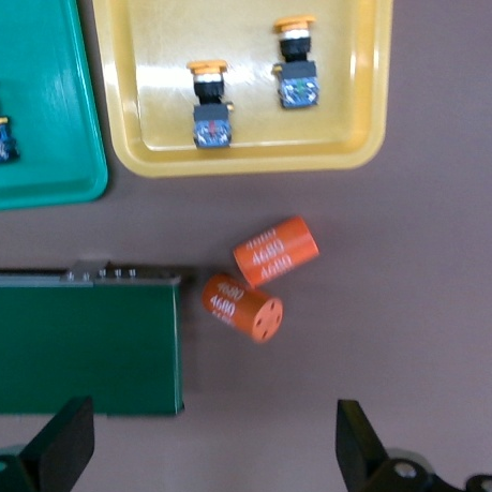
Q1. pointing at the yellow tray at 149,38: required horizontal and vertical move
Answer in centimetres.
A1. Left 7.9 cm / up 24.3 cm

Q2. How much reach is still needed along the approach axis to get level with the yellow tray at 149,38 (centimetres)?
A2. 26.2 cm

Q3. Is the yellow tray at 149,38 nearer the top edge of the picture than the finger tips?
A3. Yes

